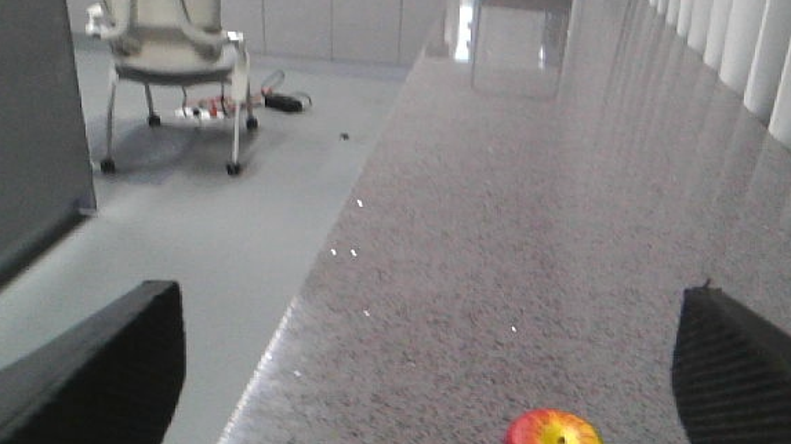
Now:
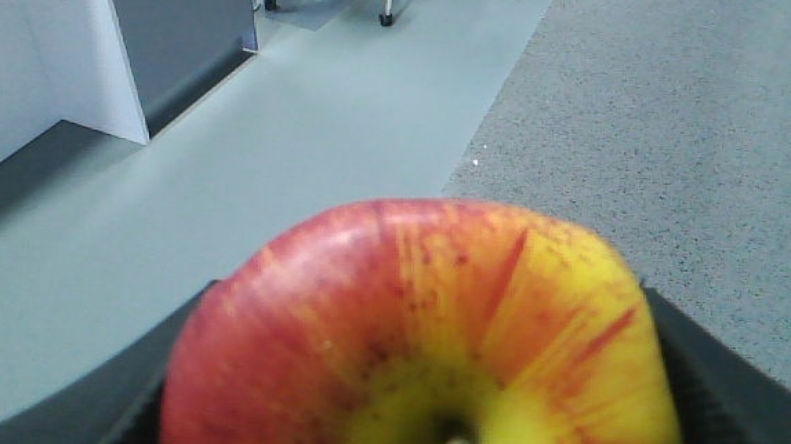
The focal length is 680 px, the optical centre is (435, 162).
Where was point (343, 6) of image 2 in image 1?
[185, 162]
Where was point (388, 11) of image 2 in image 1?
[235, 161]
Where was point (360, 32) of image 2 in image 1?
[207, 183]
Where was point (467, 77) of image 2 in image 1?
[320, 214]
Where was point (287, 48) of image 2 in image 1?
[129, 205]
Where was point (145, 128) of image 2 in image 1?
out of view
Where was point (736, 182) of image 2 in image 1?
[571, 212]
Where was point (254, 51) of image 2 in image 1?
[92, 212]
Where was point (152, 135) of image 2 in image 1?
out of view
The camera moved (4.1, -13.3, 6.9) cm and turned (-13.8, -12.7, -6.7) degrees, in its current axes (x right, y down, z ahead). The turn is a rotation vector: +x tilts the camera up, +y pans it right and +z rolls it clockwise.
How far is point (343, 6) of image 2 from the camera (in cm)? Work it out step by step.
Same point in image 1: (185, 162)
Lens distortion: small
Without the rotation = (185, 162) rotated by (13.8, 12.7, 6.7) degrees = (352, -21)
Parallax in y = -21 - 6 = -27 px
Pixels from centre = -21 - 162 = -183 px
Depth = (focal length * move down - pixels from centre * move ahead) / parallax = (680 * (-13.3) - (-183) * 6.9) / (-27) = (-9044 - (-1262.7)) / (-27) = -7781.3 / (-27) = 288.2 cm
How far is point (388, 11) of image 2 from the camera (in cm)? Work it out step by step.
Same point in image 1: (235, 161)
Lens distortion: small
Without the rotation = (235, 161) rotated by (13.8, 12.7, 6.7) degrees = (399, -18)
Parallax in y = -18 - 11 = -29 px
Pixels from centre = -18 - 162 = -180 px
Depth = (focal length * move down - pixels from centre * move ahead) / parallax = (680 * (-13.3) - (-180) * 6.9) / (-29) = (-9044 - (-1242)) / (-29) = -7802 / (-29) = 269.0 cm
